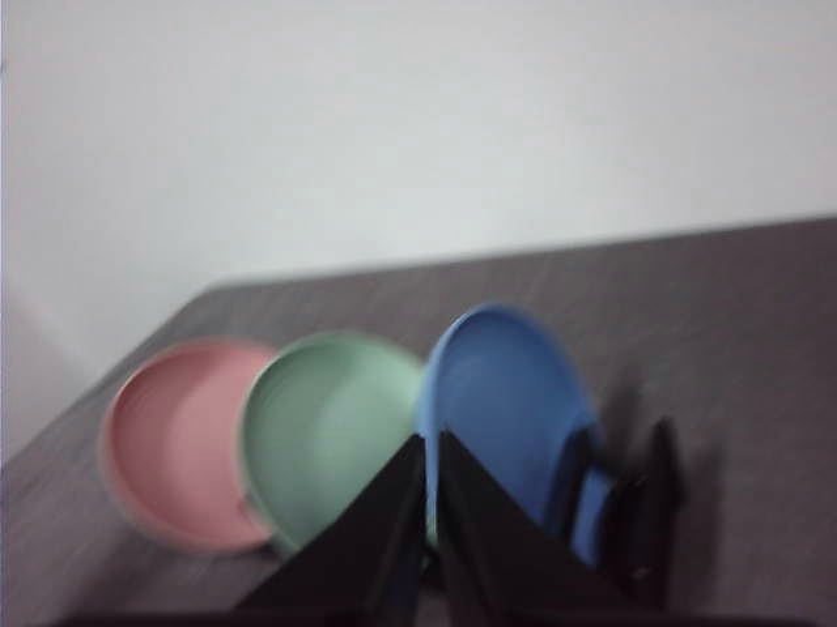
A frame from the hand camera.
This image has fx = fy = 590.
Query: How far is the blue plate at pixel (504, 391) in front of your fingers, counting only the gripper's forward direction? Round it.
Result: 10 inches.
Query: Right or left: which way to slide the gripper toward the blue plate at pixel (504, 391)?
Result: Right.
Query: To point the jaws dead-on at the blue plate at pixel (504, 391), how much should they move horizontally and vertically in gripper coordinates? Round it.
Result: Right: 2 inches, then down: 5 inches.
